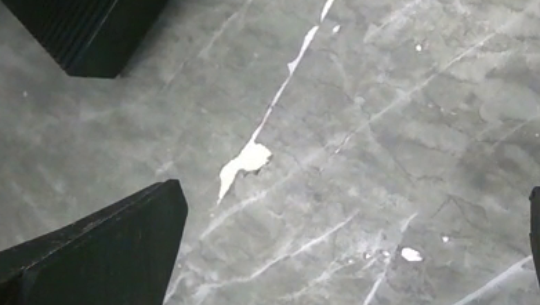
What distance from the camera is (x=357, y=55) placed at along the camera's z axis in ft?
0.792

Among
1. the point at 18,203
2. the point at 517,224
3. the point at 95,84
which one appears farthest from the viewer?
the point at 18,203

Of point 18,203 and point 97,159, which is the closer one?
point 97,159

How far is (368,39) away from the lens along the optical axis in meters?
0.239

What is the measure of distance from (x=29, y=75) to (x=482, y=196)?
0.770 ft

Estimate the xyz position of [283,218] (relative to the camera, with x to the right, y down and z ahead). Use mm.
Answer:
(7, 28, 260)

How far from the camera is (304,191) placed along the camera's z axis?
25.5 cm

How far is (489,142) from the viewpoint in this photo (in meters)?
0.217

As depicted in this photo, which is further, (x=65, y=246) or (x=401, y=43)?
(x=401, y=43)

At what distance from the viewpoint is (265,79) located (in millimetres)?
262

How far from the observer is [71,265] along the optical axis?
105 mm

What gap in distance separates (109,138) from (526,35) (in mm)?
198

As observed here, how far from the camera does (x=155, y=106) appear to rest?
0.951 feet

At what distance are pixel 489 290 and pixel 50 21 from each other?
8.49 inches

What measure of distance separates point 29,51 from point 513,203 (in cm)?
24.9

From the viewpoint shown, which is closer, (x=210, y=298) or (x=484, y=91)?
(x=484, y=91)

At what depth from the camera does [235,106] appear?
27.0cm

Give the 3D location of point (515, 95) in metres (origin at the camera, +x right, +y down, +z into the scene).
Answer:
(0.092, -0.021, 0.212)

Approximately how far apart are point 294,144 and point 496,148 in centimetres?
8.4

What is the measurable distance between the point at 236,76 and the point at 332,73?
0.045 meters

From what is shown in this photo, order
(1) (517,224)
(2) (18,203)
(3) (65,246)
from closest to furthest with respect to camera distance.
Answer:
(3) (65,246) < (1) (517,224) < (2) (18,203)

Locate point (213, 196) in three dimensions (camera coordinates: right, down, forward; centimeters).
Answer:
(-2.4, 1.9, 27.6)

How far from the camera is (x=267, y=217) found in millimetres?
264
